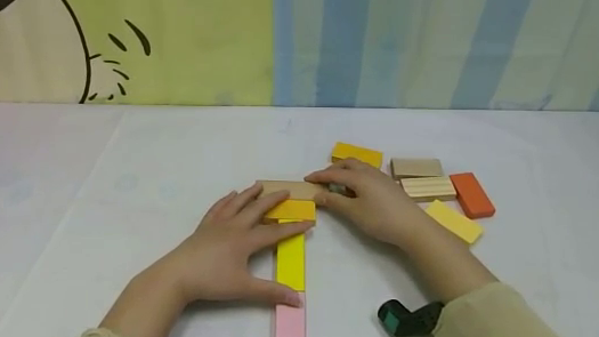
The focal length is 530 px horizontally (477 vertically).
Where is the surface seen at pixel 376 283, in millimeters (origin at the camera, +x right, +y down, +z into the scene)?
(77, 127, 595)

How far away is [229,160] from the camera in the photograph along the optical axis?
2.265 ft

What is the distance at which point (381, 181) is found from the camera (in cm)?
63.1

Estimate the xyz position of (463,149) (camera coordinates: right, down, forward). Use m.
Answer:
(0.209, -0.031, 0.724)

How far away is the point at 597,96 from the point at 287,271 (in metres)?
0.51

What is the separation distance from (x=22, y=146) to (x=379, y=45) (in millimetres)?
493

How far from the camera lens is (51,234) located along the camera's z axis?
616mm

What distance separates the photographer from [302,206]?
64.0 centimetres

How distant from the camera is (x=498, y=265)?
0.62m

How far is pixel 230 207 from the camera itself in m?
0.62

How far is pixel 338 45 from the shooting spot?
0.67 metres

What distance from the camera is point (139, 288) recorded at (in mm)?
521

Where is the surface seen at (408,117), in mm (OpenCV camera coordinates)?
(153, -82, 775)

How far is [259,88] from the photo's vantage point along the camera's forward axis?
2.433ft

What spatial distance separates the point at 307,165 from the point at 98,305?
0.980 feet

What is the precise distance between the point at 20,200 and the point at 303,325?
0.38 meters

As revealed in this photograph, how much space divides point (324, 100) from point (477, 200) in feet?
0.79
